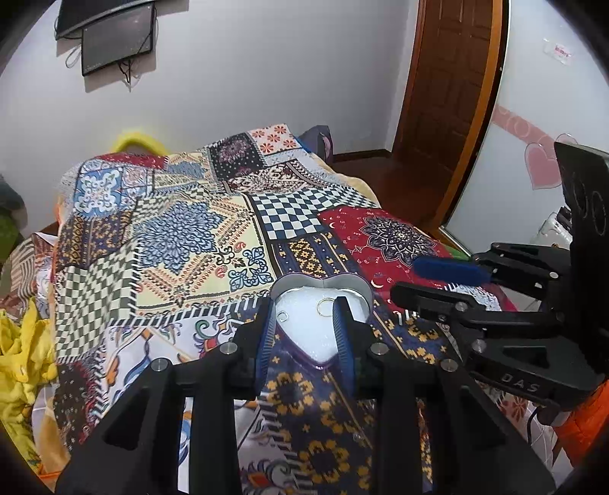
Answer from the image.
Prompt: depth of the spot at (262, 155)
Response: 0.626 m

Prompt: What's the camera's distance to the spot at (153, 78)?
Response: 0.771 m

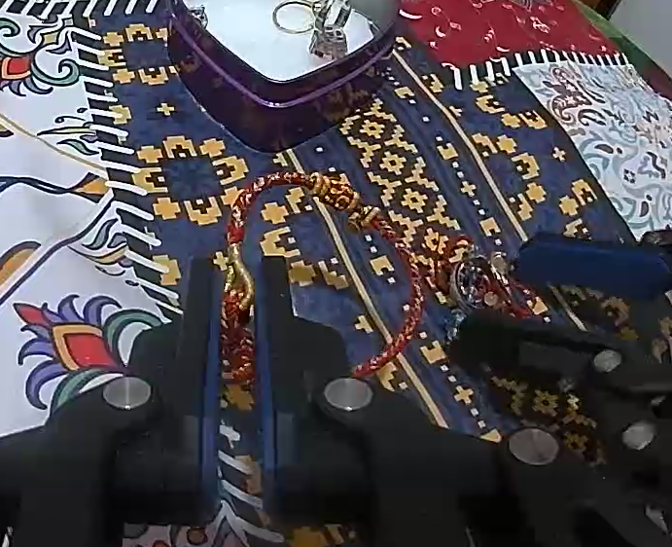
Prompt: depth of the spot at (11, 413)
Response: 0.123 m

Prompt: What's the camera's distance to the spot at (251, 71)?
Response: 0.195 m

